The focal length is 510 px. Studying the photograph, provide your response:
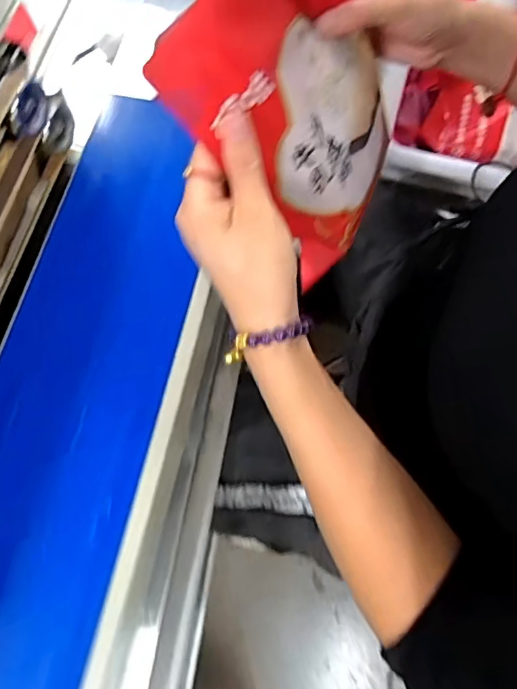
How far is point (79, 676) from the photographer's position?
37.0 cm

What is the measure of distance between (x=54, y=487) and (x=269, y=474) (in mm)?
247

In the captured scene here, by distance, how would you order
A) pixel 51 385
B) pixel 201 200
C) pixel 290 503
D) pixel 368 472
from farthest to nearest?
pixel 290 503, pixel 51 385, pixel 368 472, pixel 201 200

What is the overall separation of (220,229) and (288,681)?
0.915 m

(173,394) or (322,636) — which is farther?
(322,636)

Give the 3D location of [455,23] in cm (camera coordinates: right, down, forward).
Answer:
(14.7, -24.2, 34.3)

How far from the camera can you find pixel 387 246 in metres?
0.592

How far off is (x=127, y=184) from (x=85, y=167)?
1.59 inches

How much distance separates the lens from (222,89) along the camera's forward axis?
26.5 cm

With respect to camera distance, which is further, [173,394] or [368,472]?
[173,394]

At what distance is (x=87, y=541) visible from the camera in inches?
15.11

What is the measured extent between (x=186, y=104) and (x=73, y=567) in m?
0.314

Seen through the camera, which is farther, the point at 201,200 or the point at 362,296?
the point at 362,296

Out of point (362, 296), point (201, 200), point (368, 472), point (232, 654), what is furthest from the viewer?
point (232, 654)

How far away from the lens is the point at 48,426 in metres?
0.399

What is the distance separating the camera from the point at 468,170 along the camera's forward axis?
1.710 feet

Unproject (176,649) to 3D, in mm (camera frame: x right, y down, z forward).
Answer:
(-77, 257, 528)

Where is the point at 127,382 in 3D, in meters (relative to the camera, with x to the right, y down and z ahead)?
(-0.107, 0.021, 0.423)

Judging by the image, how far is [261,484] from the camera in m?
0.577

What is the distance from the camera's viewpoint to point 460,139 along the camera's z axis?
60.8cm

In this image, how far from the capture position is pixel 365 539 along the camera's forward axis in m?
0.325

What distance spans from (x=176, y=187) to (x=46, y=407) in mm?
214

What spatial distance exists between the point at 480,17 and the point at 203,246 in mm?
278
